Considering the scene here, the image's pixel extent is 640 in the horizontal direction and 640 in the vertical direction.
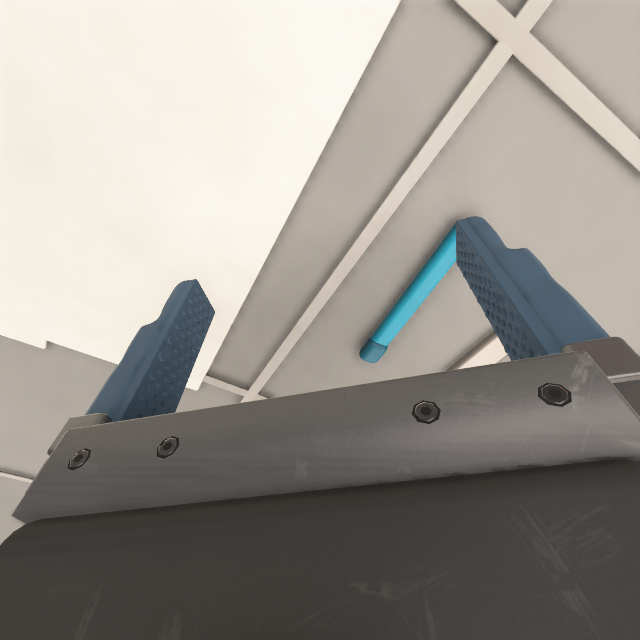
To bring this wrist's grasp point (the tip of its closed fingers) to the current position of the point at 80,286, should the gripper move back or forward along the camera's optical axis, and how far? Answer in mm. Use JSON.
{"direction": "forward", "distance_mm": 55}

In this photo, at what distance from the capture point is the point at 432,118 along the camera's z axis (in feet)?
0.505

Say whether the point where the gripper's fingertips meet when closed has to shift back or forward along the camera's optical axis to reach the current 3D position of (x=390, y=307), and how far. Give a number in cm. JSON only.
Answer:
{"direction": "forward", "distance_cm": 6.6}

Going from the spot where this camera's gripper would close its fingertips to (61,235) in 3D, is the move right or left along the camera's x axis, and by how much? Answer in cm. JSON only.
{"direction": "left", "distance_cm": 14.0}

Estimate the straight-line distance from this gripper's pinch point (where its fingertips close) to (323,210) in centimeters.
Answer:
4.5

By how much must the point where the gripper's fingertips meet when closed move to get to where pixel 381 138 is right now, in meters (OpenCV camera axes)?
(0.026, -0.061, 0.006)

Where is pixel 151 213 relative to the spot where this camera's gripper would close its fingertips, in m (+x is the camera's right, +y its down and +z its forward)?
(-0.087, -0.033, 0.026)

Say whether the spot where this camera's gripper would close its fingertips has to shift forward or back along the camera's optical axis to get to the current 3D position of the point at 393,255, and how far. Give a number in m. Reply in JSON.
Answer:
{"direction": "forward", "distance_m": 0.043}

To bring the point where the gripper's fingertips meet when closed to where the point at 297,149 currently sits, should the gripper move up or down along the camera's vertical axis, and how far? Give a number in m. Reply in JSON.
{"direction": "up", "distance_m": 0.056}

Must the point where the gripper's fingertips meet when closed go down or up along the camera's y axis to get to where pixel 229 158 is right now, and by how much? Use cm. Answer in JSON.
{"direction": "up", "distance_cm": 5.3}

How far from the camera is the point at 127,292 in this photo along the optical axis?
0.211 metres

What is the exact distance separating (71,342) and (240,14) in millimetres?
217

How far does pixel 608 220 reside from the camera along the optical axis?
0.181 meters

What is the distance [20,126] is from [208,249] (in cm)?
9.3

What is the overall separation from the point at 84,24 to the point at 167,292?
0.123 m

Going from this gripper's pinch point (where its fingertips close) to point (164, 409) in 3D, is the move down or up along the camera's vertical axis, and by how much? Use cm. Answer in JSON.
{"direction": "down", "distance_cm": 5.2}

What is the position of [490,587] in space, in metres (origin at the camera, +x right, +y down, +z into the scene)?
(0.020, 0.031, 0.041)

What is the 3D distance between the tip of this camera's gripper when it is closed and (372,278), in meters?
0.061

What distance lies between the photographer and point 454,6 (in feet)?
0.429

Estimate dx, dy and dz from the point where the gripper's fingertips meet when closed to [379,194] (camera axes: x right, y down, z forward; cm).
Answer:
(2.8, -4.1, 2.2)
